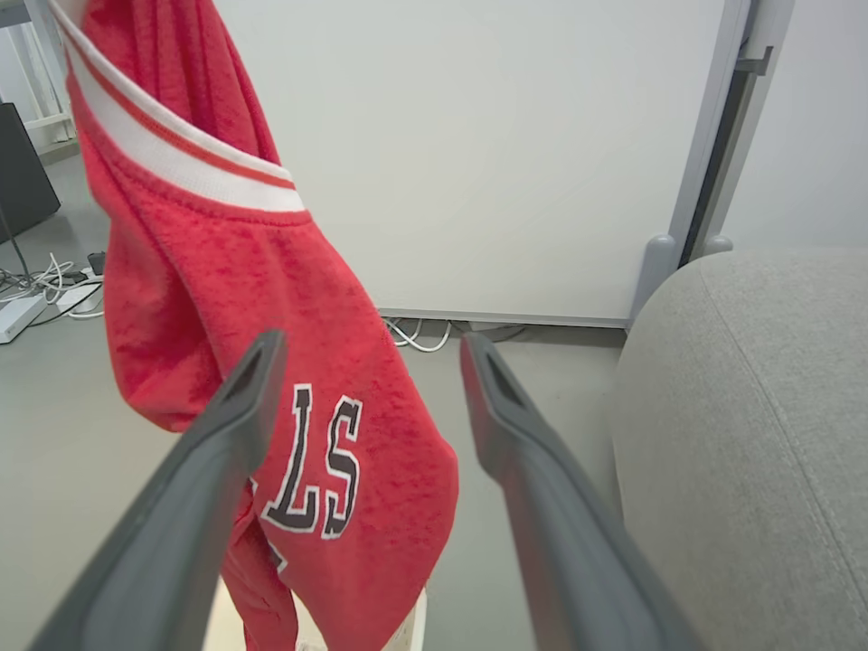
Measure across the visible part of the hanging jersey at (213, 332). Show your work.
True span ~ 8.3 cm
Endpoints: (116, 380), (348, 266)
Apparent span = sqrt((348 - 116)**2 + (380 - 266)**2) = 258 px
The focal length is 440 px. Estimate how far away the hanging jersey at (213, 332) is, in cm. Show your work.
Distance = focal length * true span / apparent span = 440 * 8.3 / 258 = 14.2 cm
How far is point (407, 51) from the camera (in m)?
0.619
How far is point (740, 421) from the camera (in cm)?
28.2
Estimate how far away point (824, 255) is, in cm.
38.3
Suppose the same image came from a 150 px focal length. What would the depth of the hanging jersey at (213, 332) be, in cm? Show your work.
Distance = focal length * true span / apparent span = 150 * 8.3 / 258 = 4.8 cm
